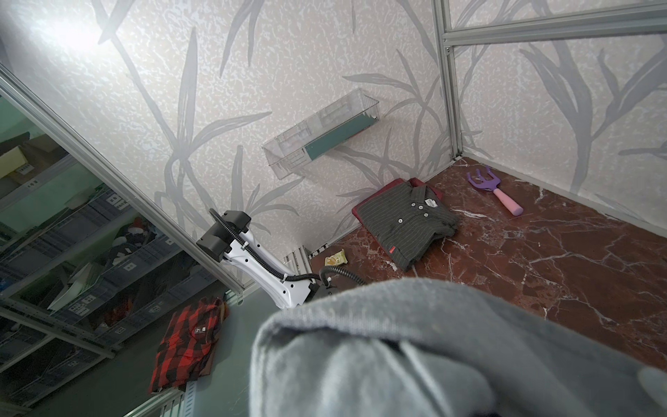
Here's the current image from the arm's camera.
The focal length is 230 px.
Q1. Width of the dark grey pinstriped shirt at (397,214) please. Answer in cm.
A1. 23.6 centimetres

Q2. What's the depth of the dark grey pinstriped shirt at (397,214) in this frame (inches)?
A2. 29.8 inches

